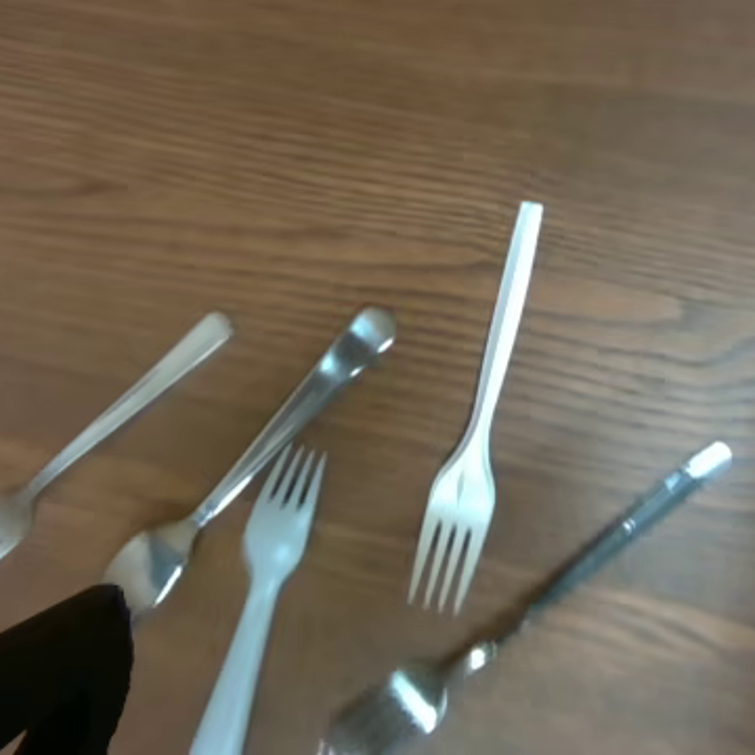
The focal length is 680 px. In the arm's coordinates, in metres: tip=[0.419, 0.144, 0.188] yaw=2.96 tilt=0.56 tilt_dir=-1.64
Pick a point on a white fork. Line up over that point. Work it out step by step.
White fork: pixel (460, 504)
Going straight down, the gripper lands at: (494, 504)
Offset right in the image ≈ -0.014 m
Offset up in the image ≈ -0.001 m
Image right, in the arm's axes = (cos(yaw), sin(yaw)) = (cos(2.96), sin(2.96)) = (-0.984, 0.181)
Image up, in the arm's axes = (-sin(yaw), cos(yaw)) = (-0.181, -0.984)
Move = offset right * image right + offset up * image up = -0.014 * (-0.984, 0.181) + (-0.001) * (-0.181, -0.984) = (0.014, -0.002) m
Goal = tip + move = (0.419, 0.144) + (0.014, -0.002) = (0.433, 0.142) m
Distance to move = sqrt(0.014^2 + (-0.002)^2) = 0.014 m
Already lined up (within 0.02 m)? 0.014 < 0.02, so yes
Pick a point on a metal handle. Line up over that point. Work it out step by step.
Metal handle: pixel (363, 342)
Going straight down, the gripper lands at: (494, 504)
Offset right in the image ≈ -0.055 m
Offset up in the image ≈ 0.067 m
Image right, in the arm's axes = (cos(yaw), sin(yaw)) = (cos(2.96), sin(2.96)) = (-0.984, 0.181)
Image up, in the arm's axes = (-sin(yaw), cos(yaw)) = (-0.181, -0.984)
Move = offset right * image right + offset up * image up = -0.055 * (-0.984, 0.181) + 0.067 * (-0.181, -0.984) = (0.042, -0.076) m
Goal = tip + move = (0.419, 0.144) + (0.042, -0.076) = (0.461, 0.068) m
Distance to move = sqrt(0.042^2 + (-0.076)^2) = 0.087 m
Already lined up (within 0.02 m)? 0.087 >= 0.02, so no
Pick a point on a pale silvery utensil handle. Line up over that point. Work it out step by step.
Pale silvery utensil handle: pixel (208, 334)
Going straight down, the gripper lands at: (494, 504)
Offset right in the image ≈ -0.124 m
Offset up in the image ≈ 0.071 m
Image right, in the arm's axes = (cos(yaw), sin(yaw)) = (cos(2.96), sin(2.96)) = (-0.984, 0.181)
Image up, in the arm's axes = (-sin(yaw), cos(yaw)) = (-0.181, -0.984)
Move = offset right * image right + offset up * image up = -0.124 * (-0.984, 0.181) + 0.071 * (-0.181, -0.984) = (0.109, -0.092) m
Goal = tip + move = (0.419, 0.144) + (0.109, -0.092) = (0.528, 0.052) m
Distance to move = sqrt(0.109^2 + (-0.092)^2) = 0.143 m
Already lined up (within 0.02 m)? 0.143 >= 0.02, so no
